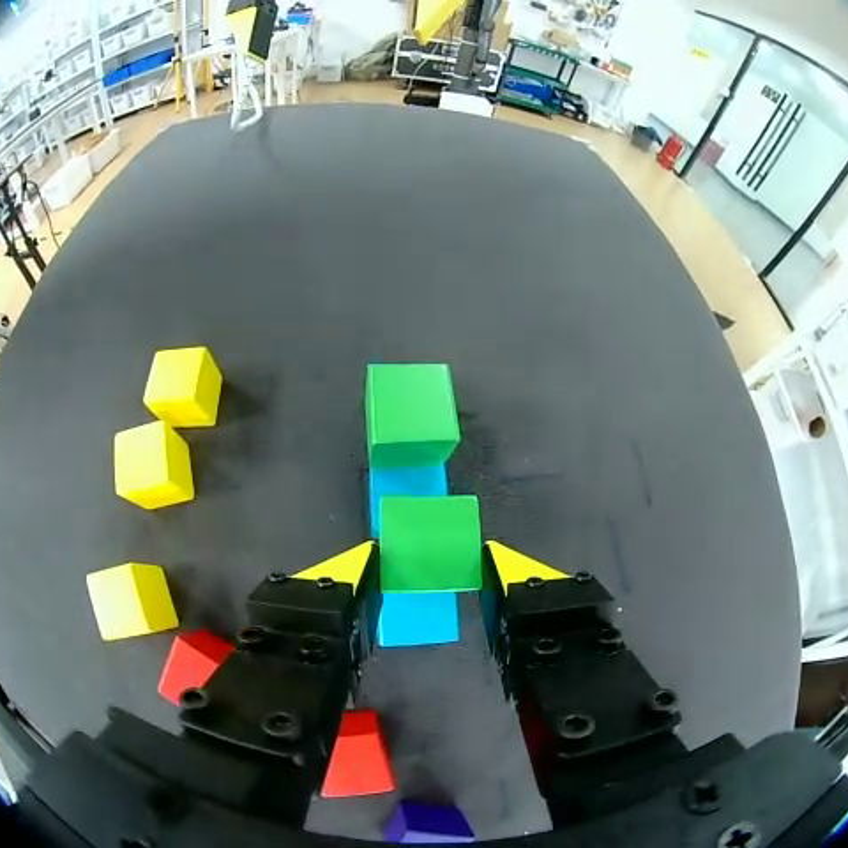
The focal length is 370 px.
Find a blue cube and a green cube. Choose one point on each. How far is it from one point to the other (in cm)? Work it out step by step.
Blue cube: at (416, 619), depth ~ 12.0 cm
Green cube: at (430, 548), depth ~ 10.1 cm
Gap in the image plane ~ 3.7 cm
Depth gap = 12.0 - 10.1 = 1.9 cm
Straight-line distance = sqrt(gap in the image plane**2 + depth gap**2) = sqrt(3.7**2 + 1.9**2) = 4.2 cm
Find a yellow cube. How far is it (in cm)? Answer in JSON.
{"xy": [182, 384], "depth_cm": 14.1}
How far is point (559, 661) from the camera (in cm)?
6.3
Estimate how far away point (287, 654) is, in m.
0.06
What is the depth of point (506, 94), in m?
2.65
